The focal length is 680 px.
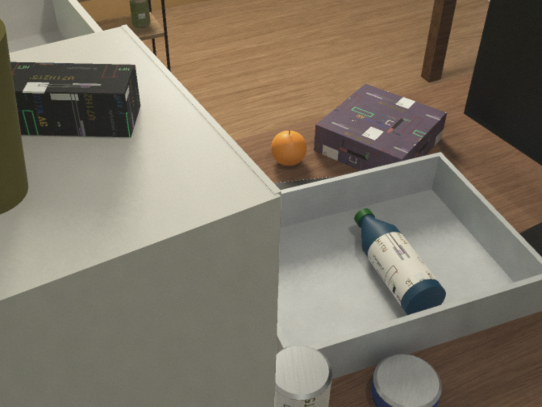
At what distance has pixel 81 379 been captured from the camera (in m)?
0.46

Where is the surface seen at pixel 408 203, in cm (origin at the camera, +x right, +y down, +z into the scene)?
(23.3, 0.1, 116.1)

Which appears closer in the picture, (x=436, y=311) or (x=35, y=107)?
(x=35, y=107)

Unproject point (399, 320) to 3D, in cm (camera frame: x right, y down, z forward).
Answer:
(16.5, 14.9, 87.6)

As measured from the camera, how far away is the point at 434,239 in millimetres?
1096

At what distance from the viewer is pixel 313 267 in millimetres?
1044

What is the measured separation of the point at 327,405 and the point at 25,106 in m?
0.49

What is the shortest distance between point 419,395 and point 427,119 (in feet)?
1.90

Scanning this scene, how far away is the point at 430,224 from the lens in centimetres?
112.2

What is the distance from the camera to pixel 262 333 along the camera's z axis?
53.5cm

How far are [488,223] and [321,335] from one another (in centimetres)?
32.4

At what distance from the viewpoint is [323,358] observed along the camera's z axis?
0.79 metres

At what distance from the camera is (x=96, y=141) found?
0.50 metres

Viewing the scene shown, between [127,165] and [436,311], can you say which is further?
[436,311]

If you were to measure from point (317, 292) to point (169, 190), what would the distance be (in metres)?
0.58

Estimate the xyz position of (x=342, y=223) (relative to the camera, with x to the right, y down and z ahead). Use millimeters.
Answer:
(117, 32, 1121)

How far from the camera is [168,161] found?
0.48m

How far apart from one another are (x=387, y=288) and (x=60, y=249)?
68.0cm

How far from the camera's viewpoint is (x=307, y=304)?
98.8 cm

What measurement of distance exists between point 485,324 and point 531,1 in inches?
18.26
